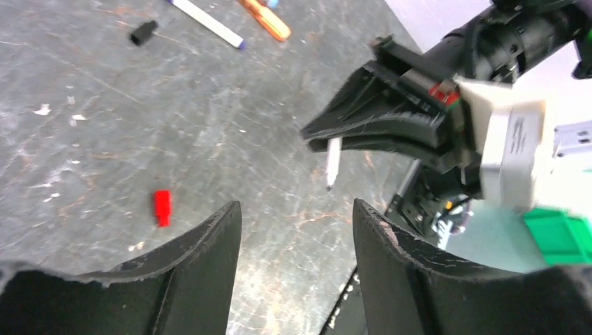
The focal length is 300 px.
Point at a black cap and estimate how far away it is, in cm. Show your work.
Location: (140, 35)
Endpoints: (132, 42), (157, 22)
Apparent span = sqrt((157 - 132)**2 + (42 - 22)**2) = 32 px
Physical span ~ 3.6 cm
Depth = focal length * physical span / apparent span = 300 * 3.6 / 32 = 33.8 cm
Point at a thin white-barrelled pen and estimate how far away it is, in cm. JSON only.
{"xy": [334, 148], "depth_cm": 24.9}
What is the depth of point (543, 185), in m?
0.146
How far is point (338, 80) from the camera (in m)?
0.474
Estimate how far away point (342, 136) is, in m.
0.249
